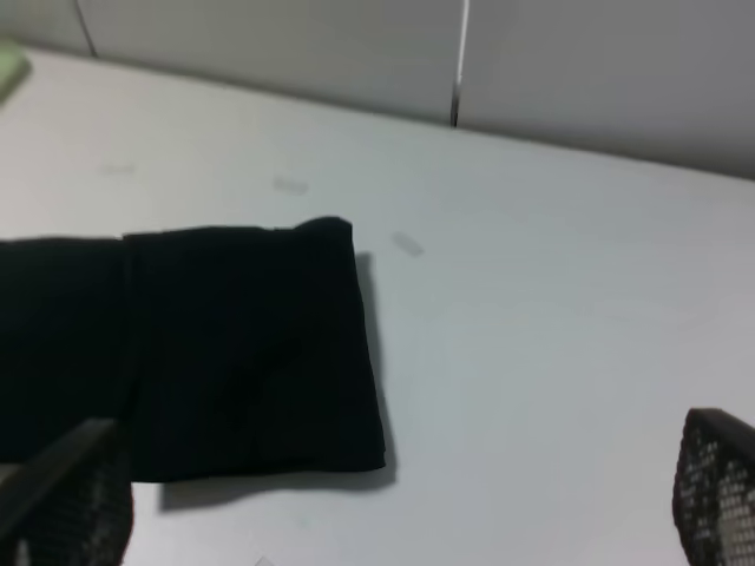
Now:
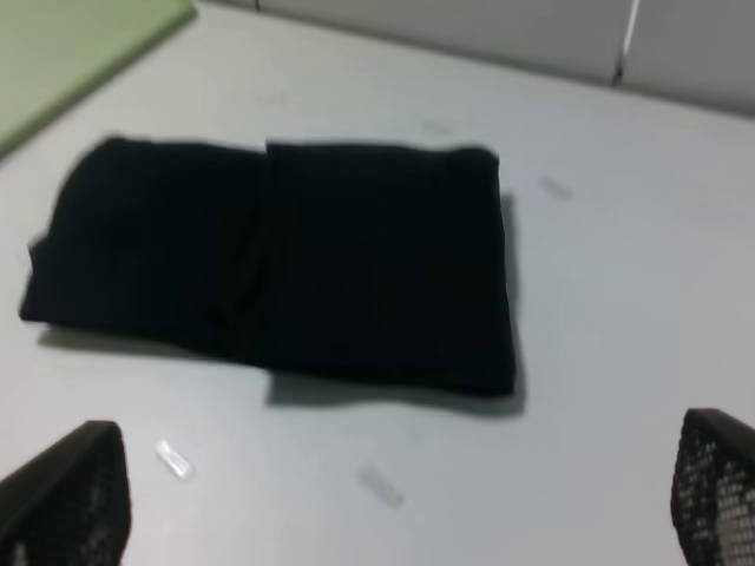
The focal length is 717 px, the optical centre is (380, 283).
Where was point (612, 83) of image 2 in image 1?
[450, 121]
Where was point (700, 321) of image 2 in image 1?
[539, 365]
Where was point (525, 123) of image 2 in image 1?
[374, 172]
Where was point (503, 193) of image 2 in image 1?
[358, 257]
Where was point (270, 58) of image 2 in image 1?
[114, 116]
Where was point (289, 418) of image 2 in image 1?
[181, 523]
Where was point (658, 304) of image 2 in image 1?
[504, 353]
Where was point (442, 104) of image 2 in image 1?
[295, 157]
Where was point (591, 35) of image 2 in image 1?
[426, 79]
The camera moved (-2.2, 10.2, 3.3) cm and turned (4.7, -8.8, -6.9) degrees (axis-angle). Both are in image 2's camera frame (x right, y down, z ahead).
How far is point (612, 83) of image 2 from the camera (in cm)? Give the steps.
In image 1: (450, 121)
Lens distortion: small
With the camera's turn undone = (450, 121) rotated by (-4.7, 8.8, 6.9) degrees = (578, 194)
Disparity in y = 194 − 83 = 111 px
Pixels from centre = 194 − 283 = -89 px
Depth = (focal length × move down − pixels from centre × move ahead) / disparity = (717 × 10.2 − (-89) × 3.3) / 111 = (7313.4 − (-293.7)) / 111 = 7607.1 / 111 = 68.5 cm
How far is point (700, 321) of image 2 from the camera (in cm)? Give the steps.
In image 1: (539, 365)
Lens distortion: small
With the camera's turn undone = (539, 365) rotated by (-4.7, 8.8, 6.9) degrees = (647, 457)
Disparity in y = 457 − 321 = 136 px
Pixels from centre = 457 − 283 = 174 px
Depth = (focal length × move down − pixels from centre × move ahead) / disparity = (717 × 10.2 − 174 × 3.3) / 136 = (7313.4 − 574.2) / 136 = 6739.2 / 136 = 49.6 cm
